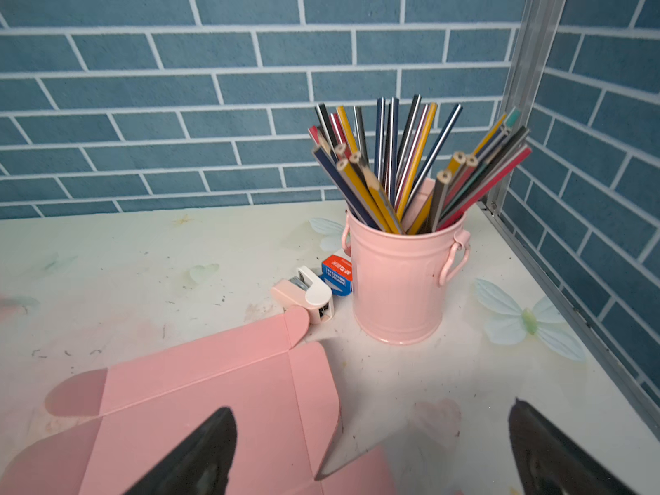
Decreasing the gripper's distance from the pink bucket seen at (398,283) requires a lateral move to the right.
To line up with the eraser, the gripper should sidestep left.
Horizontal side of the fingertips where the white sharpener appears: left
